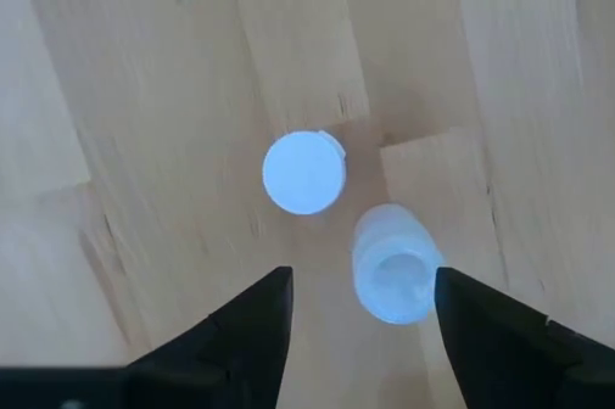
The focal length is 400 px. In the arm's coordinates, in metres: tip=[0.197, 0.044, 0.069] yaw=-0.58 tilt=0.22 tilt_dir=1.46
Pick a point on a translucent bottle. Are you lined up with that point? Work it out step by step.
Translucent bottle: at (393, 264)
Spot straight below the gripper: (367, 261)
Gap right in the picture: about 0.009 m
Gap up in the picture: about 0.000 m
Picture right, in the arm's axes = (cos(yaw), sin(yaw)) = (cos(-0.58), sin(-0.58)) = (0.836, -0.548)
Picture up, in the arm's axes = (-sin(yaw), cos(yaw)) = (0.548, 0.836)
Move = gap right * picture right + gap up * picture up = 0.009 * (0.836, -0.548) + 0.000 * (0.548, 0.836) = (0.008, -0.005) m
Target = tip + move = (0.197, 0.044) + (0.008, -0.005) = (0.205, 0.039) m
Distance to move = sqrt(0.008^2 + (-0.005)^2) = 0.009 m
Lined up (within 0.02 m)? 0.009 < 0.02, so yes
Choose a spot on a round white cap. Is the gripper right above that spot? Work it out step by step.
Round white cap: at (303, 172)
Spot straight below the gripper: (367, 261)
Gap right in the picture: about -0.021 m
Gap up in the picture: about 0.030 m
Picture right, in the arm's axes = (cos(yaw), sin(yaw)) = (cos(-0.58), sin(-0.58)) = (0.836, -0.548)
Picture up, in the arm's axes = (-sin(yaw), cos(yaw)) = (0.548, 0.836)
Move = gap right * picture right + gap up * picture up = -0.021 * (0.836, -0.548) + 0.030 * (0.548, 0.836) = (-0.001, 0.037) m
Target = tip + move = (0.197, 0.044) + (-0.001, 0.037) = (0.196, 0.081) m
Distance to move = sqrt((-0.001)^2 + 0.037^2) = 0.037 m
Lined up (within 0.02 m)? 0.037 >= 0.02, so no
